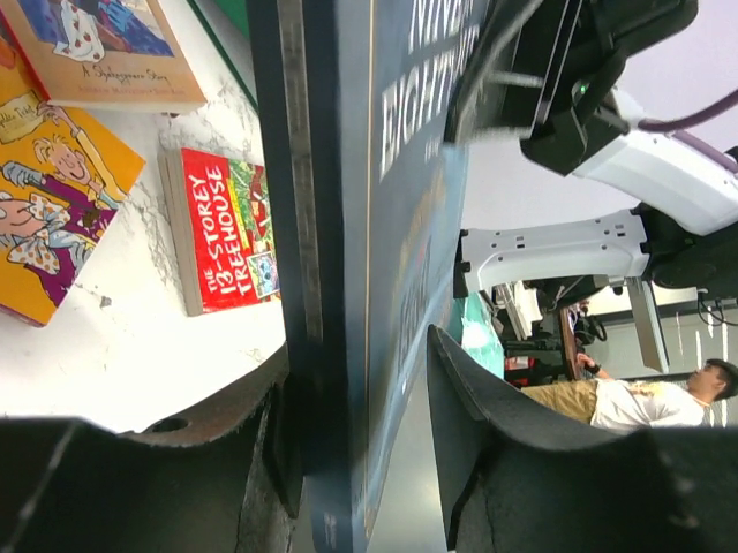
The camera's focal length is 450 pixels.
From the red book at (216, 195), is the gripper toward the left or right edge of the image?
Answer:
Right
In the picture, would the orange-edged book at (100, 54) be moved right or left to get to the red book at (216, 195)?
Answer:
Right
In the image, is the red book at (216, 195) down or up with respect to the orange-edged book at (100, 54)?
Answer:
Down
